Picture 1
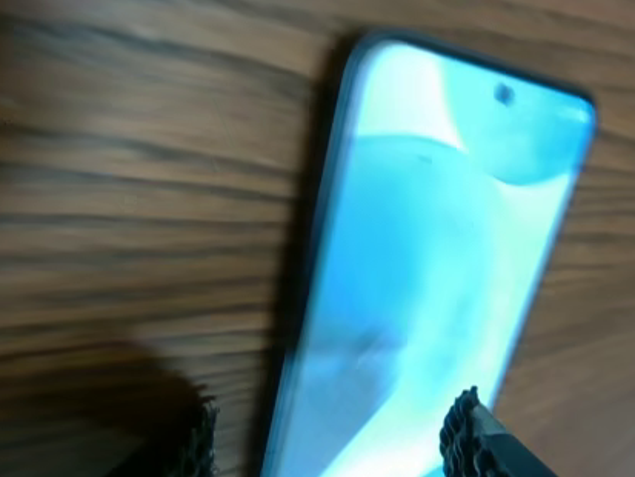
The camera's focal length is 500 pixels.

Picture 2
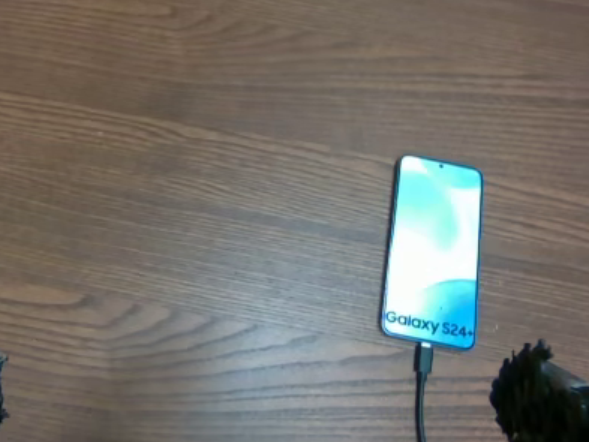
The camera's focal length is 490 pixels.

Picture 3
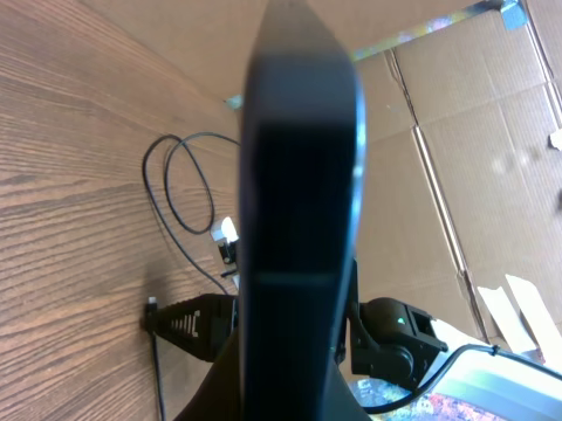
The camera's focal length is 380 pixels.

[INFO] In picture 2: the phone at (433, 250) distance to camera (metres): 0.422
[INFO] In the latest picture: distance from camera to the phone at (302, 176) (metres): 0.042
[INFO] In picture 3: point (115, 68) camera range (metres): 0.520
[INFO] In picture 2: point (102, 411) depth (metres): 0.346
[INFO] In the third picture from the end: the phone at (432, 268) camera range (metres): 0.102
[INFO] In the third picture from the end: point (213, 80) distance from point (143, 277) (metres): 0.029
